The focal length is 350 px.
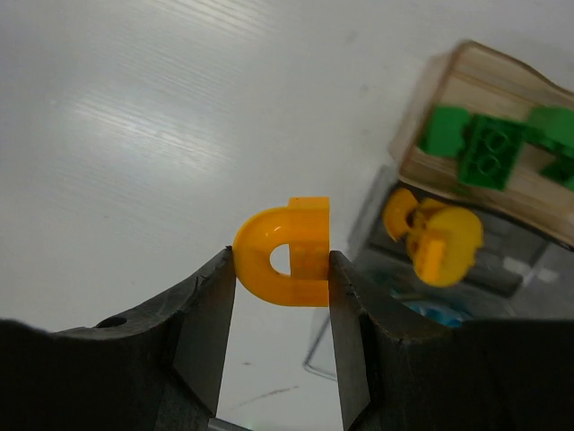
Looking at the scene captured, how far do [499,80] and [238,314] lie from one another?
0.286 meters

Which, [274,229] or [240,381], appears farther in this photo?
[240,381]

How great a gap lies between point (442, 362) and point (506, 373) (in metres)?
0.012

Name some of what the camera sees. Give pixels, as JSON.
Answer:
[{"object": "orange arch-shaped lego", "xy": [287, 253]}]

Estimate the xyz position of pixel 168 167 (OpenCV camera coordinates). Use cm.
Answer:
(-10.3, -3.8, 28.7)

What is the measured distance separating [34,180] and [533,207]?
16.23 inches

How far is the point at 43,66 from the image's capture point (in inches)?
10.48

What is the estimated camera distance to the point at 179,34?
0.249m

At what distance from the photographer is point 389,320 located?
0.076 m

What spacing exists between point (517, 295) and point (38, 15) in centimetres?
43.1

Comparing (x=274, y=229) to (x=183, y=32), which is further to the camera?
(x=183, y=32)

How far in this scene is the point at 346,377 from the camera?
0.320ft

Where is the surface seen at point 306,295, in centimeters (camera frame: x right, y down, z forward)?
(0.5, 3.4, 14.6)

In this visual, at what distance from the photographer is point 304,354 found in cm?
34.4

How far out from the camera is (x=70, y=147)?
0.289m

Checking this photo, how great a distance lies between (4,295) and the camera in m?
0.355

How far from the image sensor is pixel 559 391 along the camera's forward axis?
3.0 cm

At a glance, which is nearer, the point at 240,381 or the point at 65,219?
the point at 65,219
